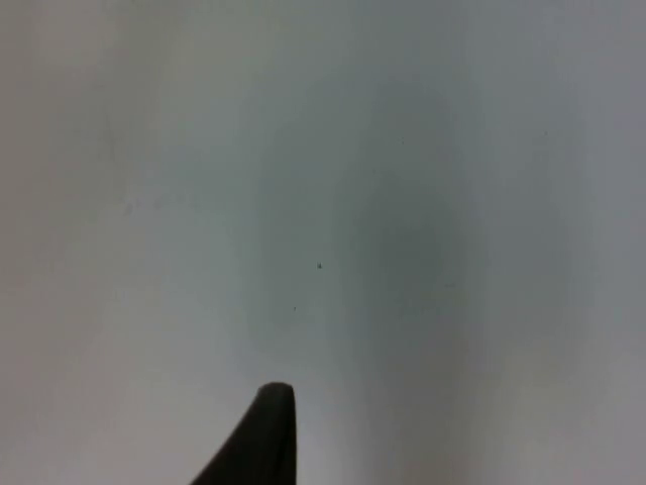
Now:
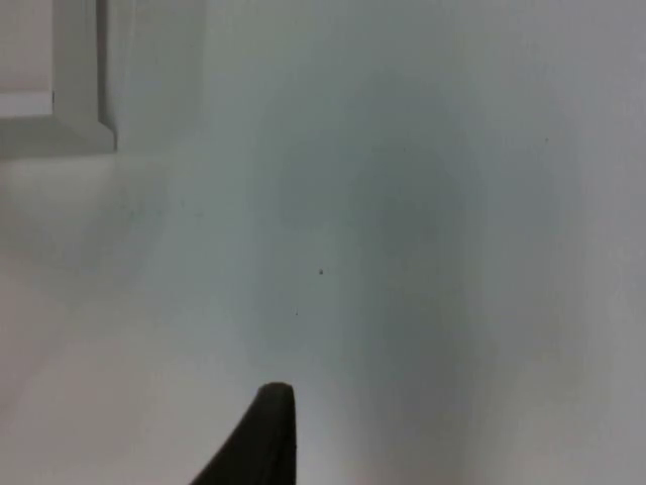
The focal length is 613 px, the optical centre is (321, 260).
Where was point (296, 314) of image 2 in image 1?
[294, 308]
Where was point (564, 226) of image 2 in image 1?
[563, 220]
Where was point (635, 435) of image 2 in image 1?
[633, 429]
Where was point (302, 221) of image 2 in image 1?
[300, 215]
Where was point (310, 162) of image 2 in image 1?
[308, 155]
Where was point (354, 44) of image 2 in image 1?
[353, 37]
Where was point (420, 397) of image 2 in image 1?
[418, 391]
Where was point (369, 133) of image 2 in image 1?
[368, 127]
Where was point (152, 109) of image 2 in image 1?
[150, 102]
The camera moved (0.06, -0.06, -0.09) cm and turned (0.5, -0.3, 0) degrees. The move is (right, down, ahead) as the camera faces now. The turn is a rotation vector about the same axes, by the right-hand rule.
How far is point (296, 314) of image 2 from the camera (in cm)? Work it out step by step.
In image 1: (294, 308)
Lens distortion: small
Corrected for the turn = (294, 308) rotated by (-0.5, 0.3, 0) degrees = (297, 313)
Parallax in x = 297 − 296 = 1 px, too small to triangulate
Depth by eye ≈ 33.7 cm
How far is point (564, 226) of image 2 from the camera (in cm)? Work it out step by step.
In image 1: (563, 220)
Lens distortion: small
Corrected for the turn = (563, 220) rotated by (-0.5, 0.3, 0) degrees = (567, 225)
Parallax in x = 567 − 564 = 3 px, too small to triangulate
Depth by eye ≈ 33.9 cm
